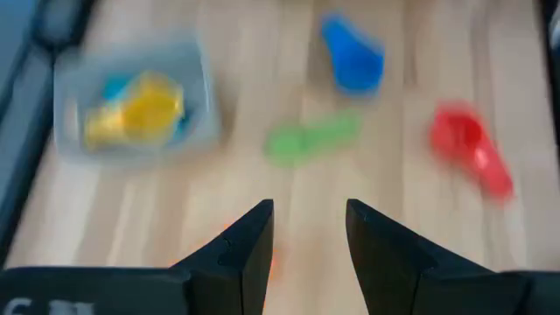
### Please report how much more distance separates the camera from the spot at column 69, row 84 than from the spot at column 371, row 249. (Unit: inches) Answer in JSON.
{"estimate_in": 12}

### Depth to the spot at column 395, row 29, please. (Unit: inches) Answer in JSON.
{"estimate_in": 17}

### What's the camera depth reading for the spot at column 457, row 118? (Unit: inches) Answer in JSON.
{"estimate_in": 14}

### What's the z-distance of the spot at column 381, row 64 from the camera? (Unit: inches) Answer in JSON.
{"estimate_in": 15}

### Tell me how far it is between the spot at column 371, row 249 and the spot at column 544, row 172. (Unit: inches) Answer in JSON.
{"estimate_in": 16}

